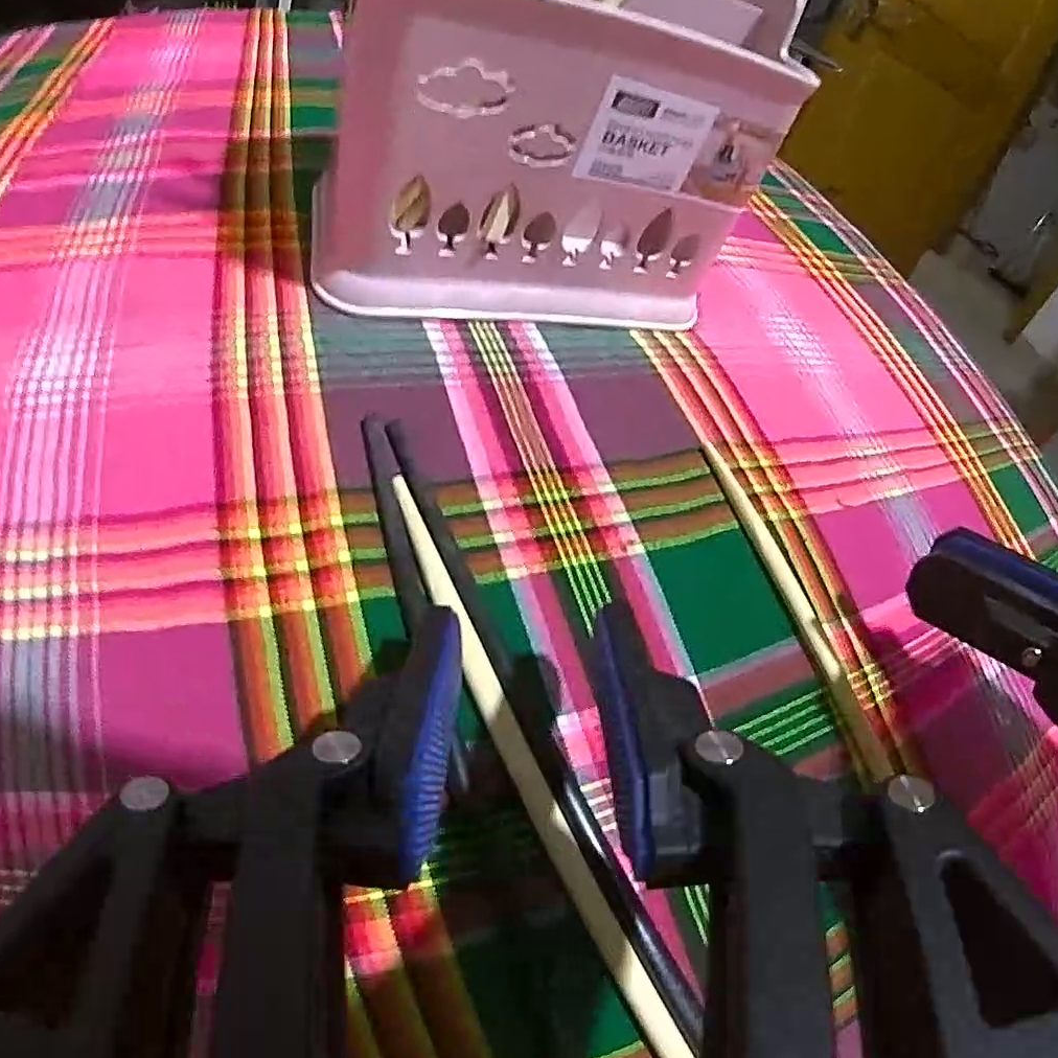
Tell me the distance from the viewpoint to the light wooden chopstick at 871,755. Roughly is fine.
roughly 15 centimeters
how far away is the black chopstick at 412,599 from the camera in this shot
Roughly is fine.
roughly 14 centimeters
